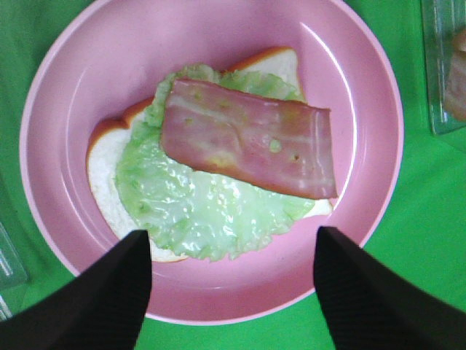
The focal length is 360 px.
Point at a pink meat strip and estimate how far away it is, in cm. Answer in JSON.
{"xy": [247, 139], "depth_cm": 17.4}
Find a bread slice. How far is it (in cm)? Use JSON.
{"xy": [110, 176], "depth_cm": 19.6}
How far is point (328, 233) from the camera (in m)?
0.110
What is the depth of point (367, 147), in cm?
22.9
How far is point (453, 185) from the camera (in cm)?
27.3
